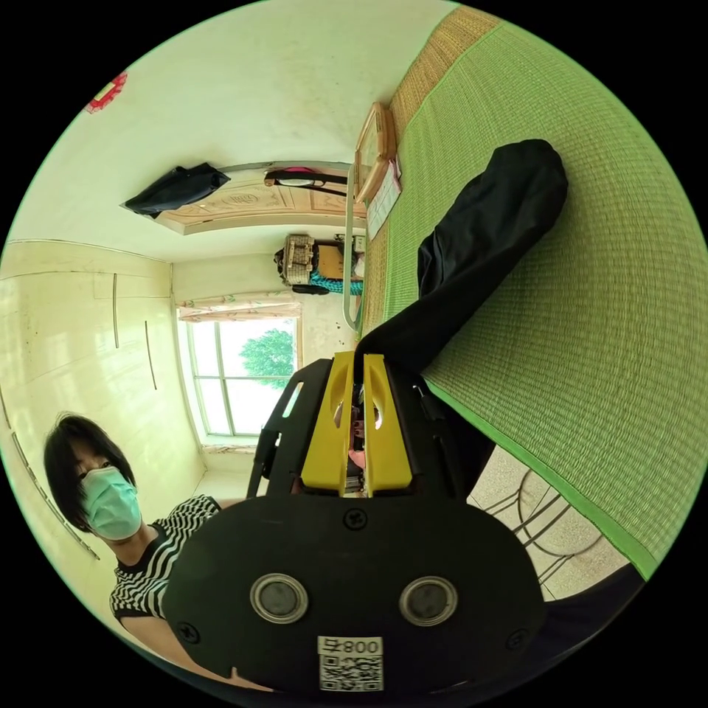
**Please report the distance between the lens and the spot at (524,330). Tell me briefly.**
Close to 0.24 metres.

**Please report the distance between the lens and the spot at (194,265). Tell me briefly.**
Close to 2.93 metres.

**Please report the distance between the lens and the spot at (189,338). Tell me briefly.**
Close to 3.52 metres.

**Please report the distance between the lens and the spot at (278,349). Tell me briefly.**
Close to 3.86 metres.

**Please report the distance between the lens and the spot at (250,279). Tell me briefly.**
Close to 3.22 metres.

